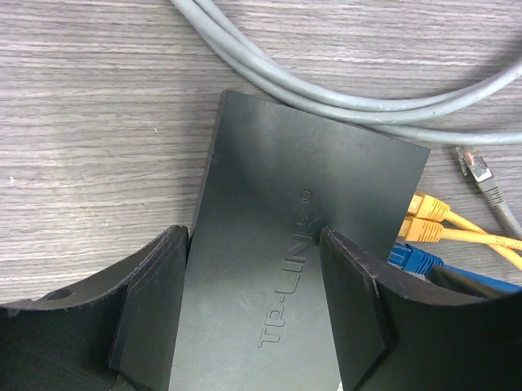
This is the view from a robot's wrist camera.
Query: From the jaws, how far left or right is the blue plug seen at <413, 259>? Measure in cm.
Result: Probably 8.5 cm to the right.
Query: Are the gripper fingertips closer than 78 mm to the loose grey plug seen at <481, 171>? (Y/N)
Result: N.
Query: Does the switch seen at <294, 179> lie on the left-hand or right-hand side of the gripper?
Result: From what I can see, right.
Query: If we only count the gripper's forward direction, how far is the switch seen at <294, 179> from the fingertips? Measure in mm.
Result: The switch seen at <294, 179> is 13 mm ahead.
